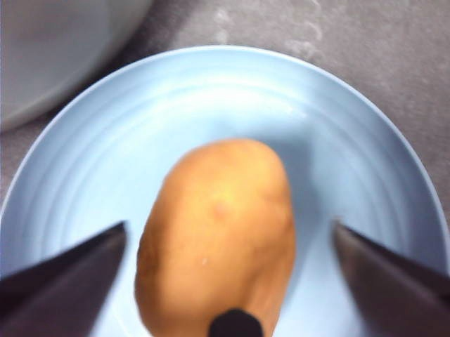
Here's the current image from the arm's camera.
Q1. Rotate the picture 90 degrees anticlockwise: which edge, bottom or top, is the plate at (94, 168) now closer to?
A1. Bottom

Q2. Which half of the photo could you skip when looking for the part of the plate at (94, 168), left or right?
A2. Right

